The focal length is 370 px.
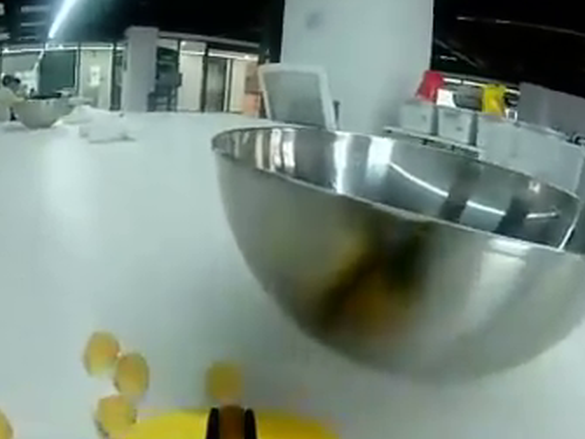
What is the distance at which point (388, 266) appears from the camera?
84mm

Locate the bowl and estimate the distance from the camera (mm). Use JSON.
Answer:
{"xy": [421, 249], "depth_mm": 78}

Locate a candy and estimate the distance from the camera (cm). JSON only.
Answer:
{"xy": [229, 429], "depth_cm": 10.6}

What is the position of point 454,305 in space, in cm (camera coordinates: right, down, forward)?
(4.1, 2.0, 8.3)

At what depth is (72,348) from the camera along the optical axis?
0.438 ft

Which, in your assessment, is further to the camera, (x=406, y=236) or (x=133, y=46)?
(x=133, y=46)

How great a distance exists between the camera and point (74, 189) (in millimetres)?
356

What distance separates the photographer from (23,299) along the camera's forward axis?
0.156 metres

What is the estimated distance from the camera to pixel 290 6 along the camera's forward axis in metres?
3.252

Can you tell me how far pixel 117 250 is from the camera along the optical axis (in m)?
0.231

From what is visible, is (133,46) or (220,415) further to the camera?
(133,46)

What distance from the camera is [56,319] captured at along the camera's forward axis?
0.490 feet

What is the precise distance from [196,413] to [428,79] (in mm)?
2886

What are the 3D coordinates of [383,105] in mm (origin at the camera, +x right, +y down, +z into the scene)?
(780, -943, 2930)

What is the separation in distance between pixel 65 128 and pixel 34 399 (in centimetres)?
107.6

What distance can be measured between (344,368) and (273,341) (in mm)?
36

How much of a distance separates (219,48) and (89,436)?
649.8 cm

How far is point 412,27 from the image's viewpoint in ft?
9.874

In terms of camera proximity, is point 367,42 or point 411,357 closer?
point 411,357
